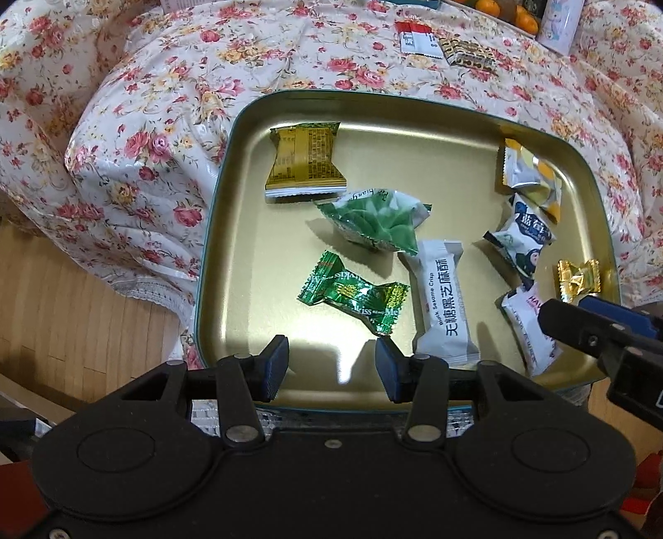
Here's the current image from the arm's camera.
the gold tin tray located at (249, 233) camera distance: 19.9 cm.
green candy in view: 1.
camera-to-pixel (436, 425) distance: 6.2 cm.
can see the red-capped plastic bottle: 0.
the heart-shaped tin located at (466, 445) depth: Not visible.
